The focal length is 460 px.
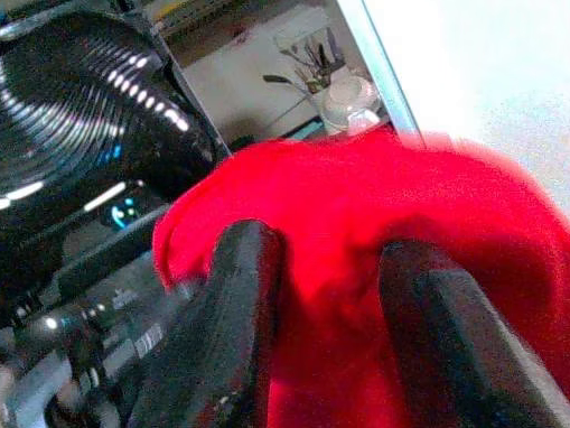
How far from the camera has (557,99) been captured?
0.659 ft

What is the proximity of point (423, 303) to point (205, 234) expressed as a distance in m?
0.07

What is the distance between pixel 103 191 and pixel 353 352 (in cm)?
65.1

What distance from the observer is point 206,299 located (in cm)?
7.0

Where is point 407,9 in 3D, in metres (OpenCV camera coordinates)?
(0.073, -0.121, 0.264)

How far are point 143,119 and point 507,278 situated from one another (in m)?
0.62

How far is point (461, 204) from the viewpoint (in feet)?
0.31

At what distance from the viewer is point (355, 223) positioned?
3.59 inches

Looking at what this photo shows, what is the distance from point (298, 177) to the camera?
10.2 centimetres

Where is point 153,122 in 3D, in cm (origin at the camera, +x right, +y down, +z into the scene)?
(-18.7, -13.1, 64.9)

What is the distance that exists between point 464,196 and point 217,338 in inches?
2.46

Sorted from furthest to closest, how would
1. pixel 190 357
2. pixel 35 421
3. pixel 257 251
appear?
pixel 35 421 > pixel 257 251 > pixel 190 357

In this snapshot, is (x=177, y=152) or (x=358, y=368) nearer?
(x=358, y=368)

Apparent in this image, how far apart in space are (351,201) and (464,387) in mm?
42

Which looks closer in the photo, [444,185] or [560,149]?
[444,185]

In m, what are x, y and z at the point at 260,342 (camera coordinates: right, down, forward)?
(-0.004, 0.019, 0.066)

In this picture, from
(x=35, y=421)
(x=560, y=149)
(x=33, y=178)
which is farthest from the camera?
(x=33, y=178)

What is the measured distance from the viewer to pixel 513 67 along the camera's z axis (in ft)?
0.70

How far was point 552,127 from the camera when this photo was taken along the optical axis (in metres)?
0.21

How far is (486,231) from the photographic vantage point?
9.4cm

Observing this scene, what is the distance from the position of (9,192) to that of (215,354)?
0.70 meters

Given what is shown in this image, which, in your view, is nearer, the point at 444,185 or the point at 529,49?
the point at 444,185

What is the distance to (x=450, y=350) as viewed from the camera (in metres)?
0.06
